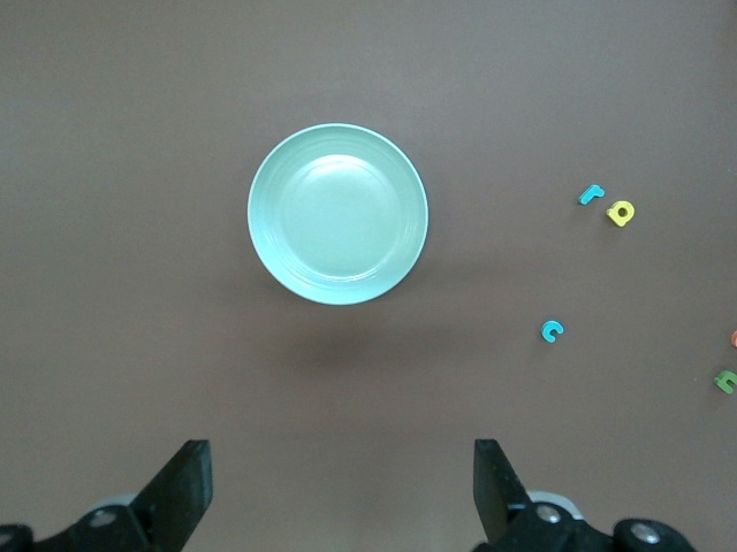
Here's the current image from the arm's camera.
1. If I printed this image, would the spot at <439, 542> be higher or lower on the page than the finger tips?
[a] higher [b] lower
b
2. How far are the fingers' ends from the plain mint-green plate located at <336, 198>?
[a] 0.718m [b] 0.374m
b
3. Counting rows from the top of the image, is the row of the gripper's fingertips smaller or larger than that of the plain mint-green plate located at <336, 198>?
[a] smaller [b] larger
b
